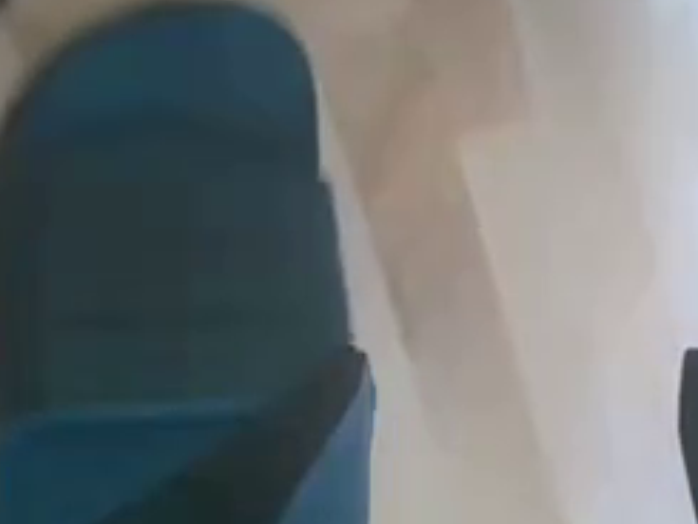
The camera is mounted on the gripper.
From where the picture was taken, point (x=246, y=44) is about 29.1cm away.
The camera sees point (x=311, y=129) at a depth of 29.2cm.
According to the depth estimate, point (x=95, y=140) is 26.8cm from the camera.
